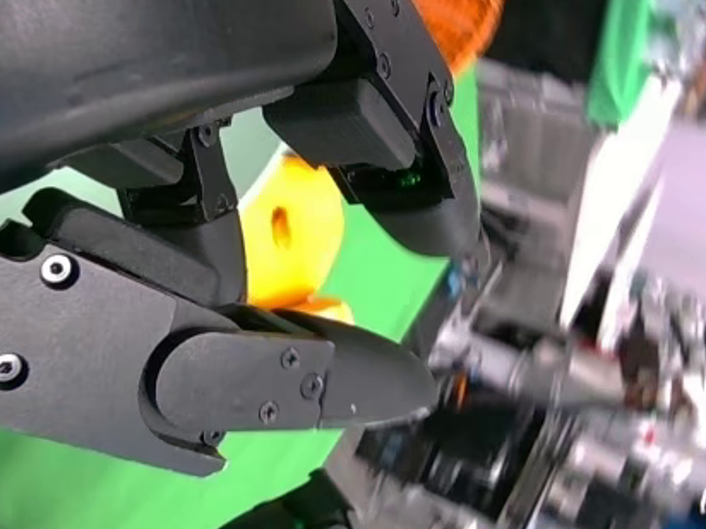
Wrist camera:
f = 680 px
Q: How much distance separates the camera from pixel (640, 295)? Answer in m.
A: around 2.874 m
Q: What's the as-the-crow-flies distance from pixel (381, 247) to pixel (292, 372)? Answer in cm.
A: around 54.1 cm
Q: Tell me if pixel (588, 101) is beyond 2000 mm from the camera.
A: nope
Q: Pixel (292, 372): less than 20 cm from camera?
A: yep
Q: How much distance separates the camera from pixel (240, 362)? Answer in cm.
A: around 9.4 cm
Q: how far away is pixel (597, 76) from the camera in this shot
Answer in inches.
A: around 39.3 in
